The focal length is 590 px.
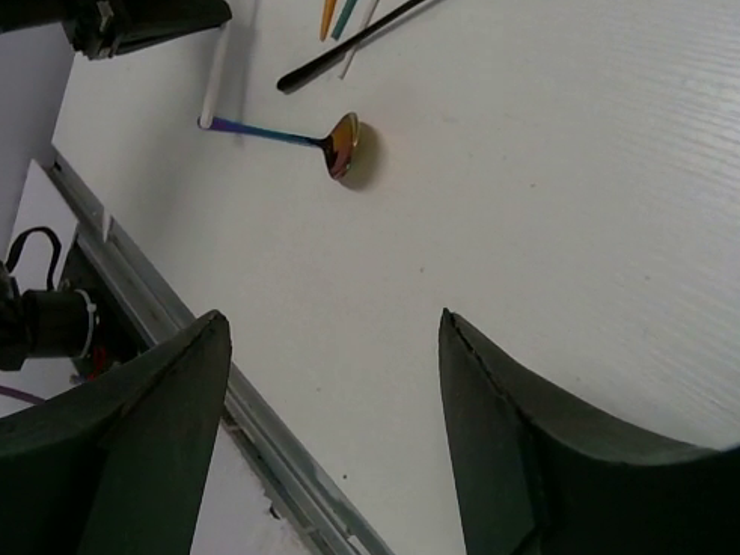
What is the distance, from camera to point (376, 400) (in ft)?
1.064

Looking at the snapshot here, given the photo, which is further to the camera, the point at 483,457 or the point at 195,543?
the point at 195,543

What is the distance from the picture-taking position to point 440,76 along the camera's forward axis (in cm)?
30.9

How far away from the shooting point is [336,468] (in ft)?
1.117

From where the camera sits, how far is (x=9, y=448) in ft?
0.205

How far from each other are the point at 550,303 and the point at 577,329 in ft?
0.053

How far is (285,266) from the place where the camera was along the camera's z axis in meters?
0.384

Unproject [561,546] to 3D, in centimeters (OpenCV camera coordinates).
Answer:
(2.0, 2.8, 6.3)

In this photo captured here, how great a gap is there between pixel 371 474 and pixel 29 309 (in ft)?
1.159

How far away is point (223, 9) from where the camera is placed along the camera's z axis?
1.300 feet

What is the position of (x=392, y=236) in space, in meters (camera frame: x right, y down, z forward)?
(0.012, -0.023, 0.324)

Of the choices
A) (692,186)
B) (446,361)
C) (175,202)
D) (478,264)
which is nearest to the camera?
(446,361)

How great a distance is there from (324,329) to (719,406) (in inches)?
8.21

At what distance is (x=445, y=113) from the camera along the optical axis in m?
0.305

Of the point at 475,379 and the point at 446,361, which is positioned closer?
the point at 475,379

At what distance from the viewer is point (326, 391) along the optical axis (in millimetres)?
350

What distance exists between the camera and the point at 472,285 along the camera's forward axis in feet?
0.944

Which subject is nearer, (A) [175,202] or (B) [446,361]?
(B) [446,361]

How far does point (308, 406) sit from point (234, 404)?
0.249 feet

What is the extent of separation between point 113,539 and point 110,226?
54.9cm

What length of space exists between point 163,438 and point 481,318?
20.4 centimetres

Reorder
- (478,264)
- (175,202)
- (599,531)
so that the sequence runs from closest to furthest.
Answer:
(599,531), (478,264), (175,202)

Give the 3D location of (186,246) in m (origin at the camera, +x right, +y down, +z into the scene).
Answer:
(-0.148, -0.025, 0.471)
